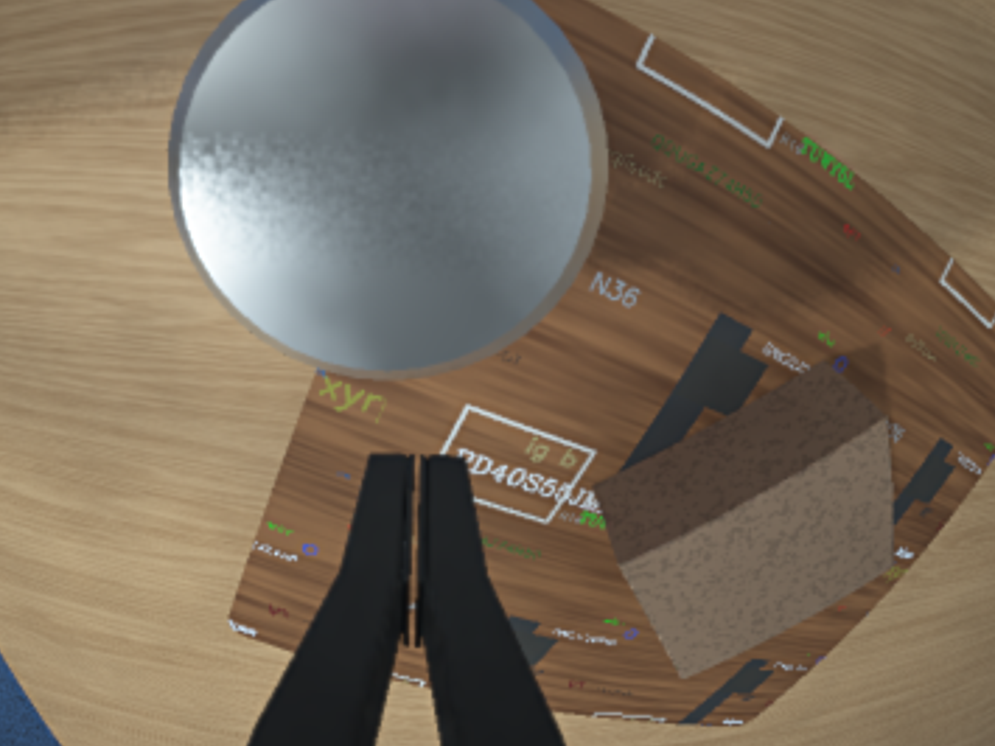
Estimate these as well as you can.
Is the box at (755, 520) further left than the gripper is? (Y/N)

N

Say the move that gets the fingers lined up with the can. Roughly is fine.

left 0 cm; up 6 cm

can u tell if point (861, 262) is left or right of gripper

right

Is it an upward or downward move in the gripper's image to point at the box?

down

What advance is still needed to bring the fingertips level with point (861, 262)? Roughly is fine.

roughly 11 cm

How far past the fingertips, in the pointing direction, is the box? Roughly is fine.

roughly 6 cm

